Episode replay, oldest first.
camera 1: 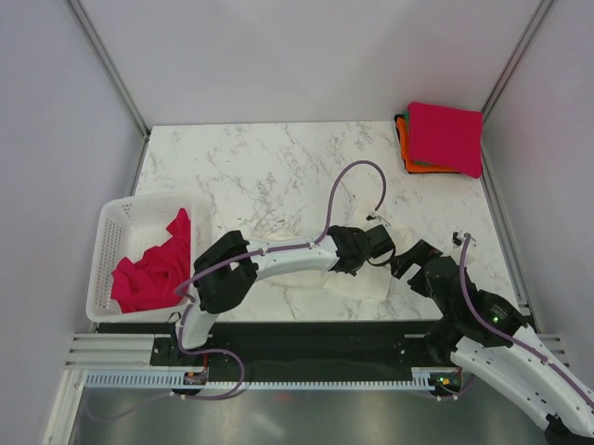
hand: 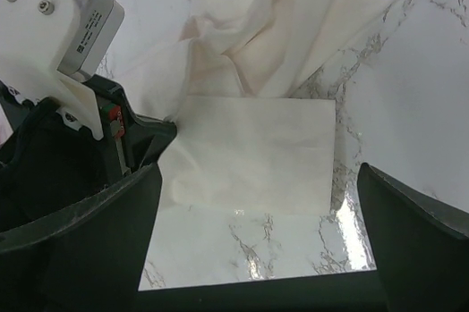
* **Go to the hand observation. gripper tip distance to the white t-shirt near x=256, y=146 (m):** 0.143
